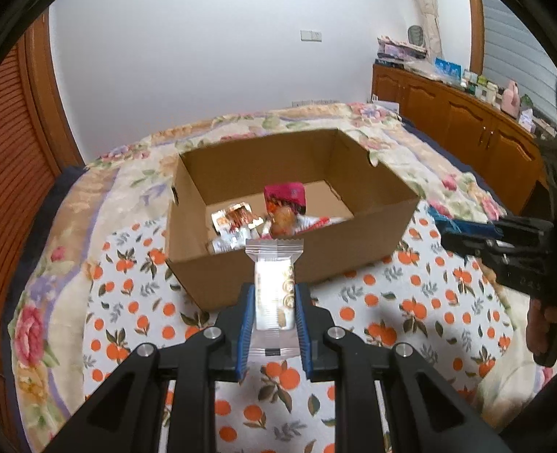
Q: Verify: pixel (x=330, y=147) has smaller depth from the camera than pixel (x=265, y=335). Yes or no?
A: No
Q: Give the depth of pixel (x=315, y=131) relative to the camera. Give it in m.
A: 0.394 m
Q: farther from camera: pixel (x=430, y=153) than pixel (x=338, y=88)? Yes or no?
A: No
